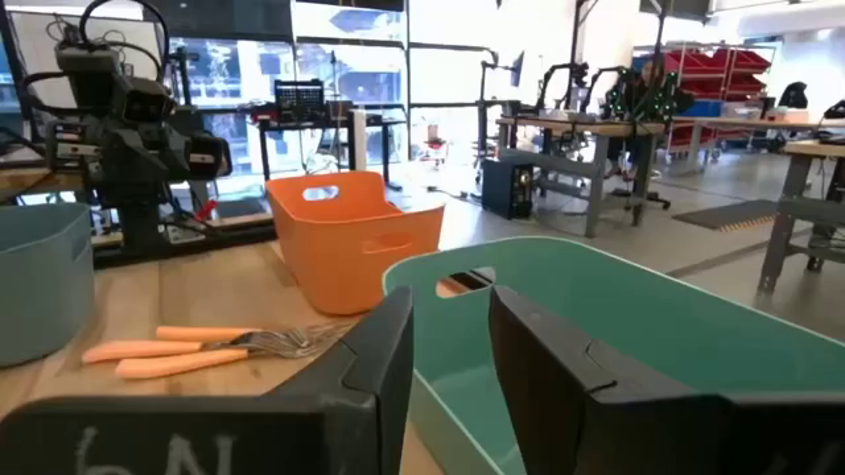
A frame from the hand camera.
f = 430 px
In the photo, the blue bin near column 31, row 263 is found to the left of the gripper.
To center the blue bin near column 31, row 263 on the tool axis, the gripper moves 0.359 meters to the left and 0.102 meters down.
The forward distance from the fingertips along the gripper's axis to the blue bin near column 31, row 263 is 0.251 meters.
